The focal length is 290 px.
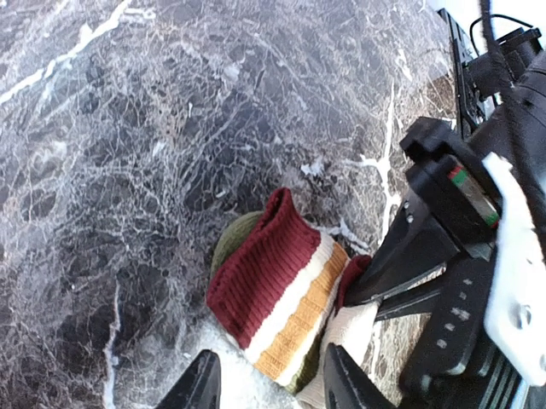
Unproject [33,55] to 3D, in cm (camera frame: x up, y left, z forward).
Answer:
(8.4, 13.0, 11.3)

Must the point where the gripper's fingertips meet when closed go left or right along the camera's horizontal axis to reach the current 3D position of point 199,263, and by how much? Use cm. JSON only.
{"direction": "left", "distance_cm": 3.5}

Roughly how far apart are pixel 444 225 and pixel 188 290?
0.383 feet

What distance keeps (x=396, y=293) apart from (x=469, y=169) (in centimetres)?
7.8

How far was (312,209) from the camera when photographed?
6.94 inches

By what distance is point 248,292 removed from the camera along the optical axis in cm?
13.6

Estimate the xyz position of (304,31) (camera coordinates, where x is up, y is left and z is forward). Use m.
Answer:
(0.140, -0.031, 0.206)

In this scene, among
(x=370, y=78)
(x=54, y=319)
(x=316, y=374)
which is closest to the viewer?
(x=54, y=319)

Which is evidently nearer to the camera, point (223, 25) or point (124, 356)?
point (124, 356)

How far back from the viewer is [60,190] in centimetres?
11.5

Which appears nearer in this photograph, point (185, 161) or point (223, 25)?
point (185, 161)

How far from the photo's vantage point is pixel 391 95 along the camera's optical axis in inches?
9.49

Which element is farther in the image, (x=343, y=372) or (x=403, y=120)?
(x=403, y=120)

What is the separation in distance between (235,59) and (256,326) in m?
0.158

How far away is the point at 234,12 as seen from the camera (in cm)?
17.8

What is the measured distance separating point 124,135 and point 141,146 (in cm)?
1.1

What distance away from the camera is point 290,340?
0.454 ft

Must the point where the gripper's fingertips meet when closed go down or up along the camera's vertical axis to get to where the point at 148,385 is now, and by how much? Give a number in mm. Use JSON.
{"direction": "down", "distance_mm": 36}

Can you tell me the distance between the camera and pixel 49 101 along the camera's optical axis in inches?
4.58

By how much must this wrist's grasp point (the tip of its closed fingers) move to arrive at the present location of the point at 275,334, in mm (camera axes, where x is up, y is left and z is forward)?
(-13, -2, 47)

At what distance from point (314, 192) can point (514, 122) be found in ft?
0.394

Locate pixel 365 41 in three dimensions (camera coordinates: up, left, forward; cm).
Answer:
(16.0, -9.7, 24.3)

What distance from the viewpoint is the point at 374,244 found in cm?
19.5

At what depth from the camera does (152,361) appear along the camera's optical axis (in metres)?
0.120

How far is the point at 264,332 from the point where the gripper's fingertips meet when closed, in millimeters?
47

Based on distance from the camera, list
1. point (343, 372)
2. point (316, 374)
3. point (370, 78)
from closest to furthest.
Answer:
point (343, 372), point (316, 374), point (370, 78)

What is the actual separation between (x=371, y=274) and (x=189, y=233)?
0.096m
